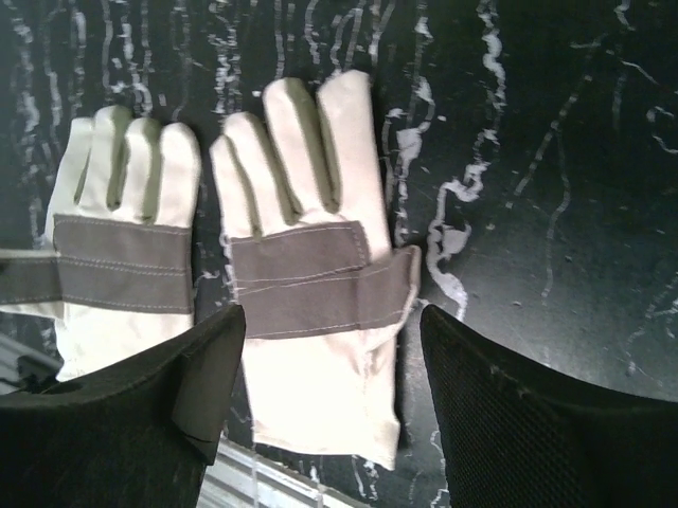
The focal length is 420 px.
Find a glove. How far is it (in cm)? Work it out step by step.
Position in the image: (325, 293)
Edge pixels: (297, 79), (352, 453)
Apparent span = √((352 - 297)² + (453 - 79)²) = 378 px
Actual span ≈ 25.2 cm
Distance from the camera = focal length · actual span / apparent span = 420 · 25.2 / 378 = 28.0 cm
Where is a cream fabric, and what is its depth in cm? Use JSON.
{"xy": [128, 169], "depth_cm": 34.6}
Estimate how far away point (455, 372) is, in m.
0.106
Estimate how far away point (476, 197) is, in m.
0.228
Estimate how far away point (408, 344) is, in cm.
26.3
